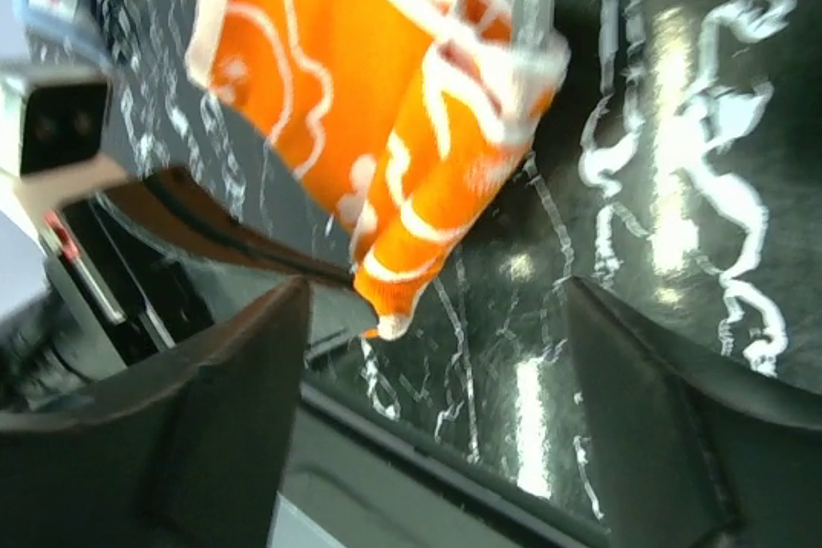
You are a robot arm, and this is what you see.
Along the gripper's pointing direction, how far is the fingertip plane from the orange-and-white terry towel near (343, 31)?
Approximately 0.155m
The gripper needs to line up with the orange-and-white terry towel; what side-to-side move does that take?
Left 0.043m
